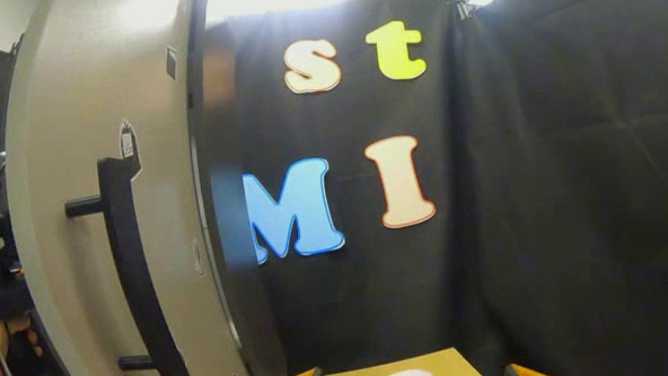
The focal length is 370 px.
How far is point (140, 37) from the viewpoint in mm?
302

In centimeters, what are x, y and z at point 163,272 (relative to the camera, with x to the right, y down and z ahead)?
(-16.1, 8.2, 29.7)

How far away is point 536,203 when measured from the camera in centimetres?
84.7

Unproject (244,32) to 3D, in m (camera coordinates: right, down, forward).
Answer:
(-0.371, -0.668, 1.236)

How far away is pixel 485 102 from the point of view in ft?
3.38

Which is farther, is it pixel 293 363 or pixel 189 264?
pixel 293 363

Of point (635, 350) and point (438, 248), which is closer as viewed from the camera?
point (635, 350)

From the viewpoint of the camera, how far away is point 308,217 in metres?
1.06

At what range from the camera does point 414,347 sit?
0.97 metres

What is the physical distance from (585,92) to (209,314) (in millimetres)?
936

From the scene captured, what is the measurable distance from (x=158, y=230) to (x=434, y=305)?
89.6 centimetres

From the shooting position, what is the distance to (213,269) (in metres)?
0.47

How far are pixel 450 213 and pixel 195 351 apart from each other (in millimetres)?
898

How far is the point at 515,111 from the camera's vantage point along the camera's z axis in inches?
36.17

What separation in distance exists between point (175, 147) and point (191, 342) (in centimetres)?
25.1

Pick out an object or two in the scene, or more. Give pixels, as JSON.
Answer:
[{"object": "open cabinet door", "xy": [104, 237]}]

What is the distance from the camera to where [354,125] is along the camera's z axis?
44.57 inches
